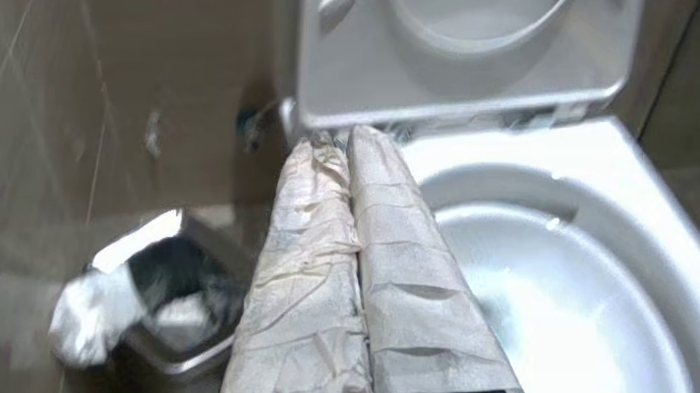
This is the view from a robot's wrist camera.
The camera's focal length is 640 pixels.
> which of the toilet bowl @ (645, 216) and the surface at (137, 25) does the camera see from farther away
It would be the surface at (137, 25).
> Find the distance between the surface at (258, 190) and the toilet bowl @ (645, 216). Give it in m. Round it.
About 0.8m, straight-line.
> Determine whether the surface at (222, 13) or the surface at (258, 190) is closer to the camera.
It's the surface at (222, 13).
